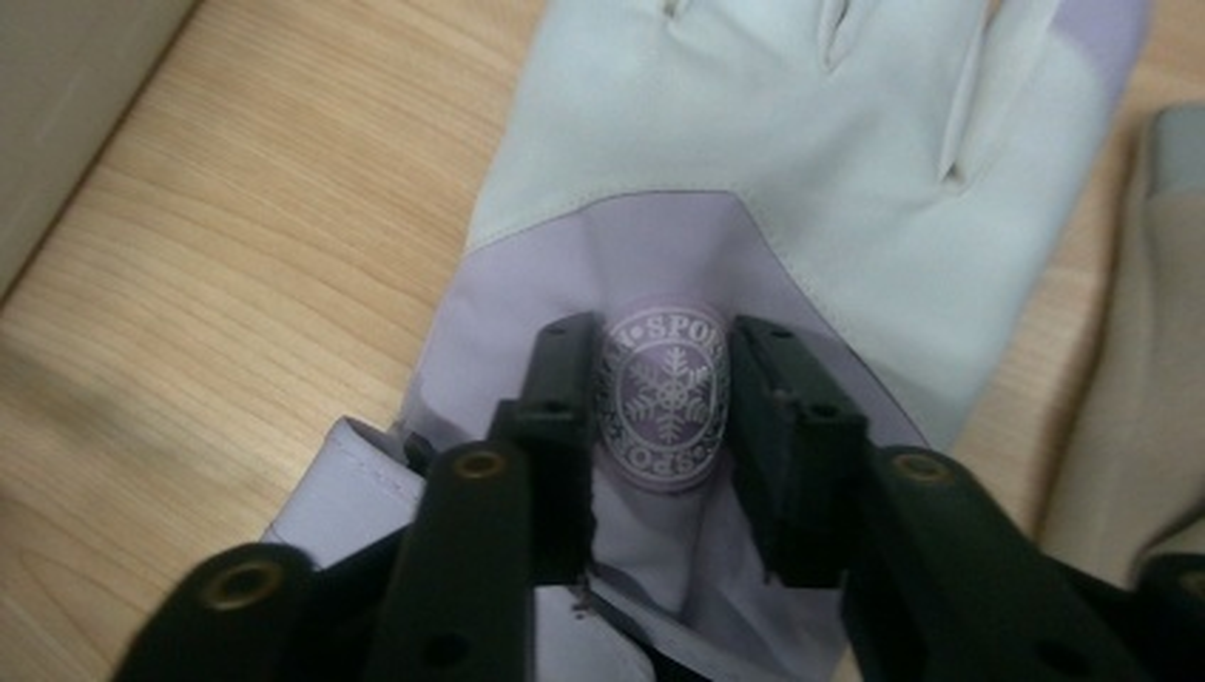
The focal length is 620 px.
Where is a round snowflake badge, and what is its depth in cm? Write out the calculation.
Pixel: (660, 390)
Edges: (662, 308), (662, 490)
Apparent size = 490 - 308 = 182 px
True size ≈ 3.1 cm
Distance = focal length × true size / apparent size = 620 × 3.1 / 182 = 10.6 cm
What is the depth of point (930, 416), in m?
0.128
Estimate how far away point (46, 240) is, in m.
0.214
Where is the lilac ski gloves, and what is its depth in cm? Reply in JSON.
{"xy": [794, 157], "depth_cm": 12.2}
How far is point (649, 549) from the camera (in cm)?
9.9
